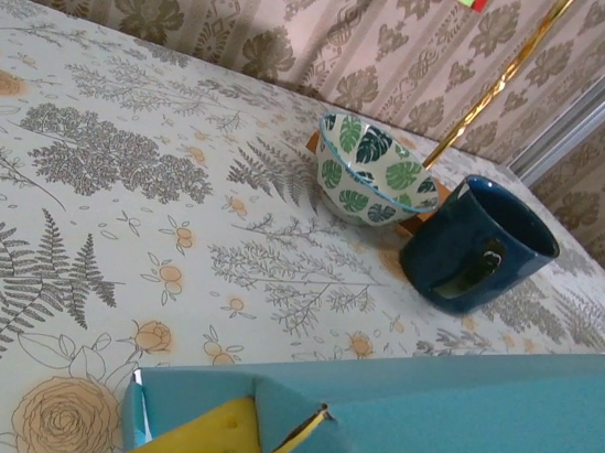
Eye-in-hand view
**Question:** To reach the dark blue mug from the image centre, should the gripper move towards or away from the image's right edge?
**Answer:** towards

**Question:** Nudging the dark blue mug so it sits nearer the image's vertical centre line means moving it which way, right or left?
**Answer:** left

